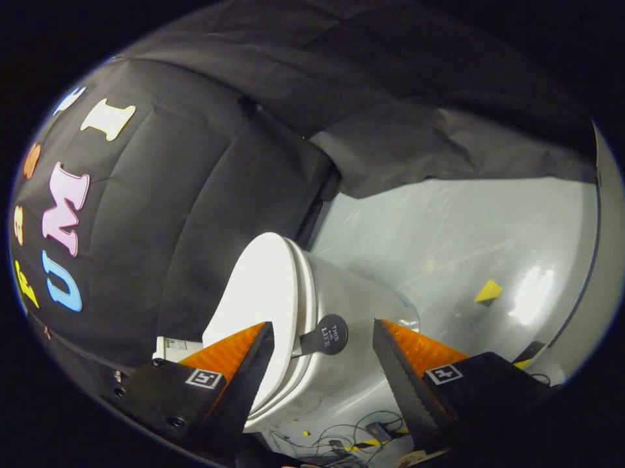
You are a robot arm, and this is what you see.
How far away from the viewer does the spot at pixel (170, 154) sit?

22.5 in

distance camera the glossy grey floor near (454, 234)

18.9 in

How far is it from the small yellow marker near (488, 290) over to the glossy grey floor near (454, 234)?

8.0 in

